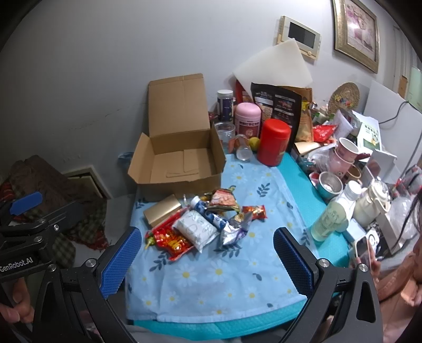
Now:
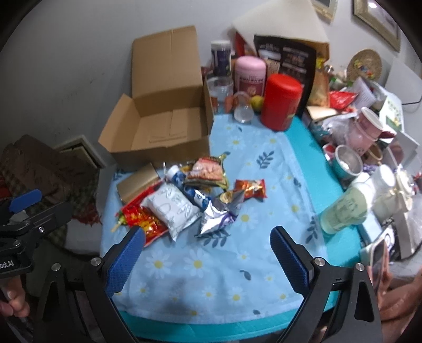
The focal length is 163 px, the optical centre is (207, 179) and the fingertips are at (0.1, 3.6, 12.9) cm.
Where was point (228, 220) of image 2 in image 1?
[241, 235]
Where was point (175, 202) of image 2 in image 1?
[200, 223]
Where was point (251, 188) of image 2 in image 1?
[255, 211]
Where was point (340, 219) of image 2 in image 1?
[326, 226]
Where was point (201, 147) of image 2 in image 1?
[214, 182]
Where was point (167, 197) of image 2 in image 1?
[193, 219]
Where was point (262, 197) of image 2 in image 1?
[263, 218]
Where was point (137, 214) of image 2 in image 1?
[165, 235]
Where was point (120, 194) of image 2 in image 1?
[147, 219]
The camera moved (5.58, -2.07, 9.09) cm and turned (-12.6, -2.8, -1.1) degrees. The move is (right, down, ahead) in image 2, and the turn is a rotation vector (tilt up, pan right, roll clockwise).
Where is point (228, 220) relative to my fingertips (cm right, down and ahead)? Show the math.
In image 1: (241, 235)
Lens distortion: too large to triangulate
Depth ≈ 26.4 cm
Right of the camera ≈ 3.4 cm
Down from the camera ≈ 6.8 cm
Offset = (right, down, depth) - fingertips = (3.4, 6.8, 26.4) - (0.1, 3.6, 12.9) = (3.3, 3.2, 13.5) cm
Is that point where the fingertips would close? no
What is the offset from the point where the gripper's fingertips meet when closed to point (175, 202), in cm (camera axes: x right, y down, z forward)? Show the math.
In image 1: (200, 223)
Lens distortion: small
With the camera's turn undone = (200, 223) rotated by (12.6, 2.8, 1.1) degrees = (208, 186)
Parallax in x = 208 - 175 = 33 px
Pixels from centre = 208 - 207 = 1 px
Depth = (focal length * move right - pixels from centre * move ahead) / parallax = (163 * 5.58 - 1 * 9.09) / 33 = (909.54 - 9.09) / 33 = 900.45 / 33 = 27.3 cm
Right of the camera = (x - centre x) * depth / focal length = (175 - 207) * 27.3 / 163 = -5.4 cm
Down from the camera = (y - centre y) * depth / focal length = (202 - 179) * 27.3 / 163 = 3.9 cm
Offset = (right, down, depth) - fingertips = (-5.4, 3.9, 27.3) - (0.1, 3.6, 12.9) = (-5.5, 0.3, 14.4) cm
Is that point where the fingertips would close? no
